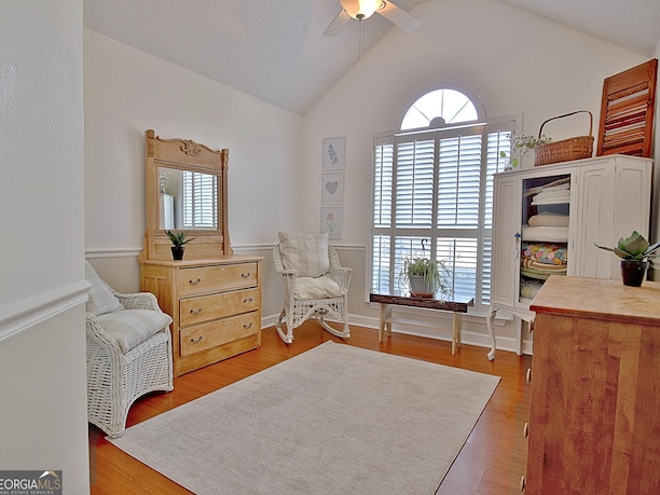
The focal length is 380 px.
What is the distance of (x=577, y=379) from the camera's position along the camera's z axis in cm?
104

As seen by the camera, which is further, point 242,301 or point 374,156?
point 374,156

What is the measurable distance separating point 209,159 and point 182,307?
59.4 inches

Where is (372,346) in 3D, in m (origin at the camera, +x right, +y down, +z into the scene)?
(0.41, 0.96, 3.63)

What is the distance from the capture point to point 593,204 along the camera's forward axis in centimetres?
253

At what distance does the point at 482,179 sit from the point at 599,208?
1.23m

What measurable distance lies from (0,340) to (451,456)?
1.87 metres

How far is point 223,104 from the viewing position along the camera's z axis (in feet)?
12.3

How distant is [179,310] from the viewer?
280 cm

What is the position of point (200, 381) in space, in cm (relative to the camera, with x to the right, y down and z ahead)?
(-94, 97, 275)

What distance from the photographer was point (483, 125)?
3.60 m

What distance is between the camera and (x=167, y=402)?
2412mm

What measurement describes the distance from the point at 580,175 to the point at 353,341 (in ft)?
7.89

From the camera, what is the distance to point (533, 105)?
3375mm

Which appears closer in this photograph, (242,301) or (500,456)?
(500,456)

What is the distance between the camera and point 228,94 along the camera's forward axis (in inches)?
149

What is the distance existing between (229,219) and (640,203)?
3.34 metres

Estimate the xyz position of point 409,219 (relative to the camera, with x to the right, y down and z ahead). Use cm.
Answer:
(85, -30, 402)

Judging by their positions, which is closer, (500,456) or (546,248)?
(500,456)

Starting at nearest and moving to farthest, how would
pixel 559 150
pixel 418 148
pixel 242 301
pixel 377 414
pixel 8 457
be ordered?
pixel 8 457, pixel 377 414, pixel 559 150, pixel 242 301, pixel 418 148

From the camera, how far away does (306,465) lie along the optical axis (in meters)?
1.78

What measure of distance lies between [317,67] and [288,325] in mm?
2743

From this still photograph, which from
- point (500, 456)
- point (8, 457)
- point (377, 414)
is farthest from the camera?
point (377, 414)
